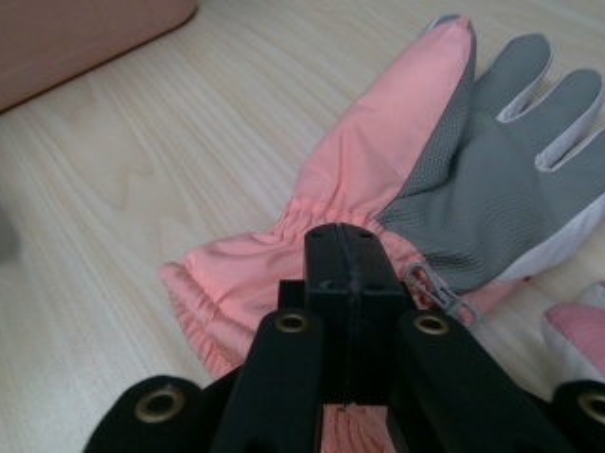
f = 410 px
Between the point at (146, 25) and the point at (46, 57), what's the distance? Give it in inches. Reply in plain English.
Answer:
The distance is about 2.5 in.
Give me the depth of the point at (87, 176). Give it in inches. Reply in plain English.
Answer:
Approximately 8.5 in.
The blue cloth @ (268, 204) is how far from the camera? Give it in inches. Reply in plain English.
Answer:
I can't spot any blue cloth.
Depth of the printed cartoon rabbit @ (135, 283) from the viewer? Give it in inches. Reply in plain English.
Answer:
The camera can't see the printed cartoon rabbit from here.
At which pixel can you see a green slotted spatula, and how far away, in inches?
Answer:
This image doesn't seem to have a green slotted spatula in it.
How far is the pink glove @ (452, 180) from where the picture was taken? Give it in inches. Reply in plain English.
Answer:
The pink glove @ (452, 180) sits about 6.0 in away.
